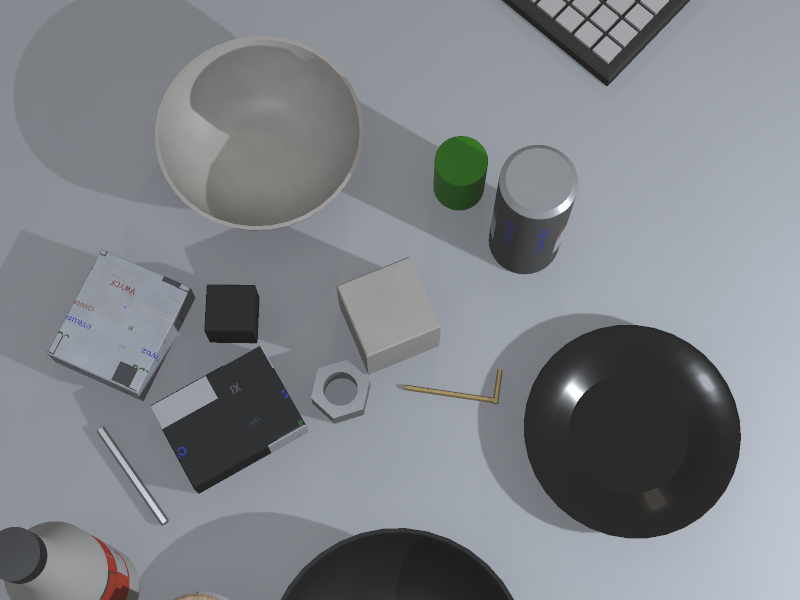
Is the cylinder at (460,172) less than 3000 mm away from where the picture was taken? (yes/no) yes
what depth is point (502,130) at 1125 mm
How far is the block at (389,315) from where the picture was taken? 1026 mm
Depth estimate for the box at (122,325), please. 1054 mm
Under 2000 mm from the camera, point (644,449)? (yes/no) yes
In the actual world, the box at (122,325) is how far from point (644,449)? 388 mm
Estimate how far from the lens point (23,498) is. 1048 mm
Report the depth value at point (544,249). 1037 mm
